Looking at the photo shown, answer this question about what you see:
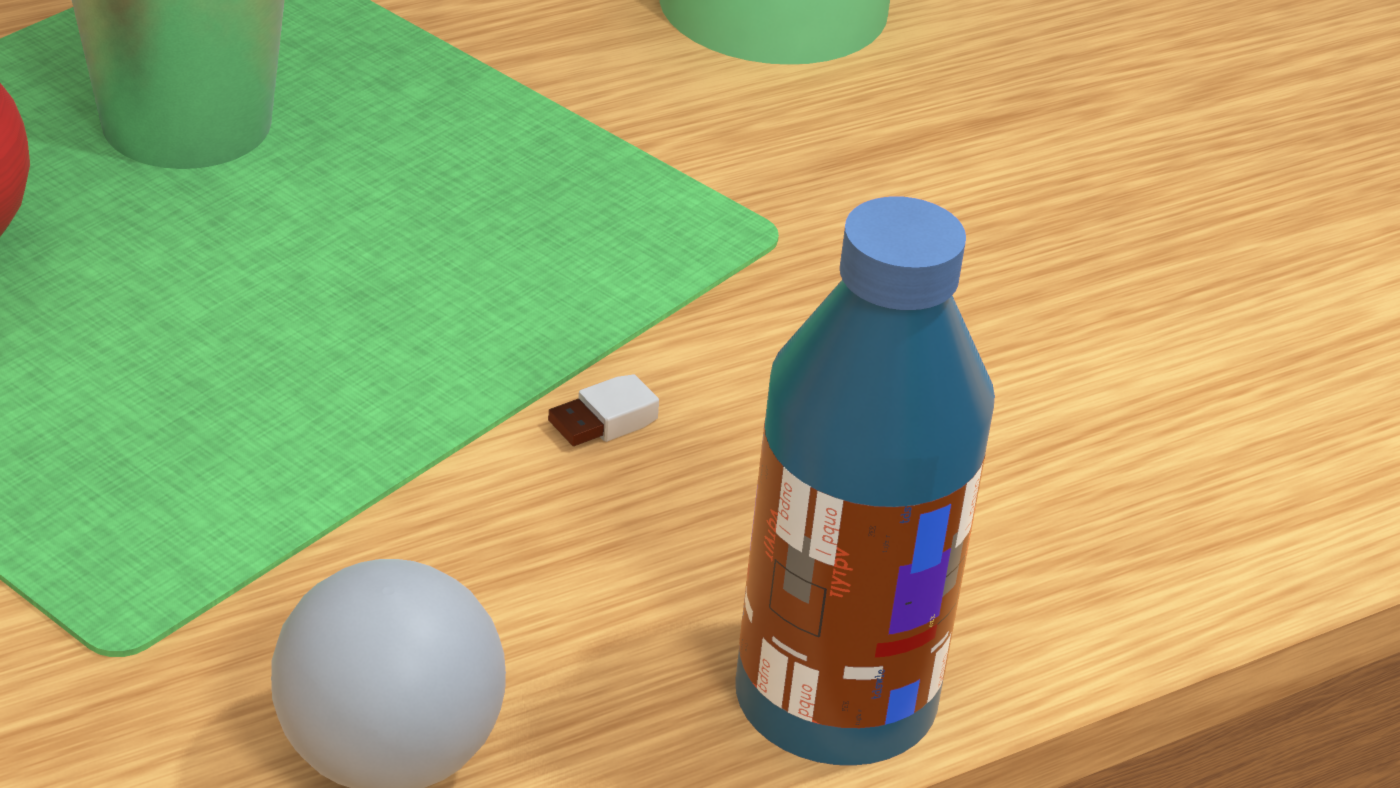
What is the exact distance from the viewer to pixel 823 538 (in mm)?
668

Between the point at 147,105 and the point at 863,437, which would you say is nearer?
the point at 863,437

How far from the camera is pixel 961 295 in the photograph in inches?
35.09

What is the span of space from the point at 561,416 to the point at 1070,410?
0.550ft

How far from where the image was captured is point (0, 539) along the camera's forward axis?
759mm

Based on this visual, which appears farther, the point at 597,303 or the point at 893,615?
the point at 597,303

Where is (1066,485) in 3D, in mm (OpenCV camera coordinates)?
(116, 29, 817)

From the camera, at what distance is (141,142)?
0.91 meters

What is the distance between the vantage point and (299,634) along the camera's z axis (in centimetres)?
66.9

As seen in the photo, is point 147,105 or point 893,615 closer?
point 893,615

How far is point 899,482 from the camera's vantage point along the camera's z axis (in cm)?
65.2

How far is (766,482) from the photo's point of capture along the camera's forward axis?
0.68 m

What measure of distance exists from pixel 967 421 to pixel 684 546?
6.00 inches

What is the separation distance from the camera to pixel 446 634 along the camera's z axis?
0.67 metres

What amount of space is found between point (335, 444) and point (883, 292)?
9.28 inches

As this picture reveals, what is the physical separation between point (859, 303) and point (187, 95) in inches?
13.28

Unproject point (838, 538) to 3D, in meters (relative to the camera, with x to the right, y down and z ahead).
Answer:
(0.036, 0.037, 0.666)
